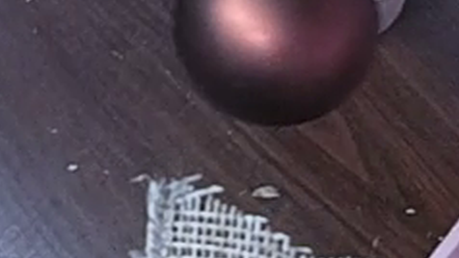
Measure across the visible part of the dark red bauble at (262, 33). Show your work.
Actual span ≈ 4.6 cm
Edge pixels: (181, 55), (375, 4)
Span in pixels = √((375 - 181)² + (55 - 4)²) = 201 px
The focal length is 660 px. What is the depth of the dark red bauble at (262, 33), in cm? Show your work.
Depth = focal length · actual span / span in pixels = 660 · 4.6 / 201 = 15.1 cm
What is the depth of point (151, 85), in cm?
35.7
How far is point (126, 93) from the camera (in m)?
0.35
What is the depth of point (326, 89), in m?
0.14
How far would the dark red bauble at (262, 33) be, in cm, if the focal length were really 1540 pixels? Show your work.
Depth = focal length · actual span / span in pixels = 1540 · 4.6 / 201 = 35.2 cm
